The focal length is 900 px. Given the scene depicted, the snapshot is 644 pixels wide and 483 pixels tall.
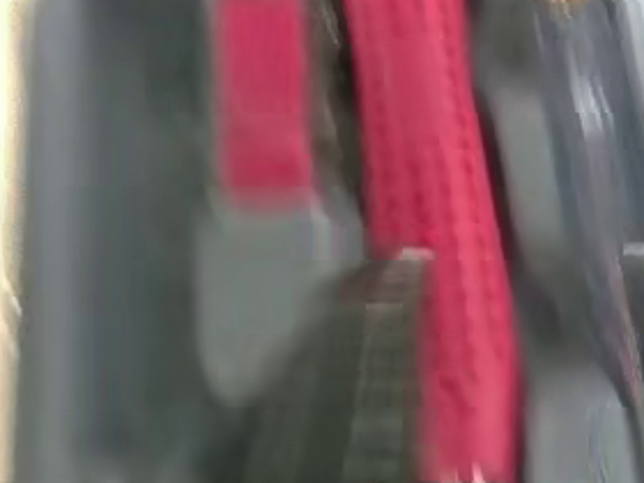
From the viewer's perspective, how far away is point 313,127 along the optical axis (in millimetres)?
155

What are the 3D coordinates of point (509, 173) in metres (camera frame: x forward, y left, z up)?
(0.152, -0.032, 0.012)

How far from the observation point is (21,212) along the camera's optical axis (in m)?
0.16

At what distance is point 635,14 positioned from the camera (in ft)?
0.49

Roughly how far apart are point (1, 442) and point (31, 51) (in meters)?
0.07

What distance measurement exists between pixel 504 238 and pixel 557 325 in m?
0.02

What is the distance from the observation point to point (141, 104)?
17.0 cm

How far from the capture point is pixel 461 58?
0.15m

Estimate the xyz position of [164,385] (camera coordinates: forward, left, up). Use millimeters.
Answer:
(156, 26, -24)

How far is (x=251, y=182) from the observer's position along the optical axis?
0.15 meters

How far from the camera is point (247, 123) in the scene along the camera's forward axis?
158mm

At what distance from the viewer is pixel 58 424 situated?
0.508 feet

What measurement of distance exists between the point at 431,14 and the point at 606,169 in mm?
40

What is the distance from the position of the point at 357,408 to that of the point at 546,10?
0.11m

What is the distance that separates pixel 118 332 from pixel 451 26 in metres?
0.08

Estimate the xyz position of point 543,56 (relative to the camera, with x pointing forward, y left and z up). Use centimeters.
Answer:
(15.3, -3.9, 3.3)

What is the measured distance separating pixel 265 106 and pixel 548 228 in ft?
0.17

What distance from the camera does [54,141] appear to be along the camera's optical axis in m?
0.17
